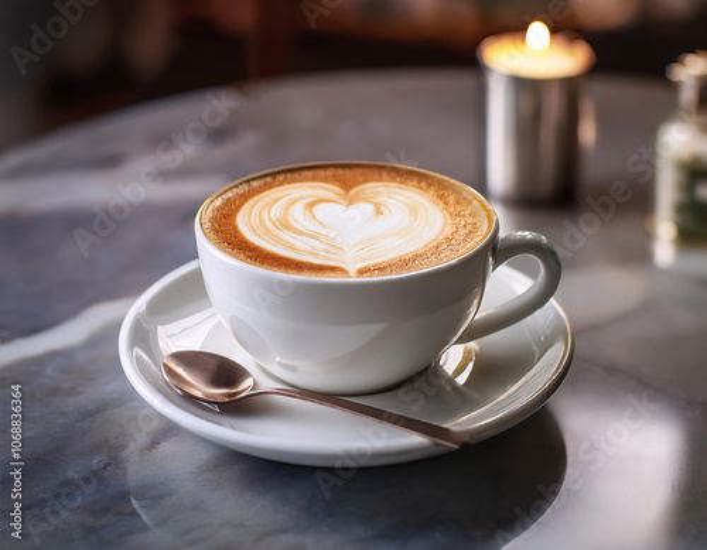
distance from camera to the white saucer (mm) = 431
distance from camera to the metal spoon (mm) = 453
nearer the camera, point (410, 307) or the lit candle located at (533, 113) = point (410, 307)
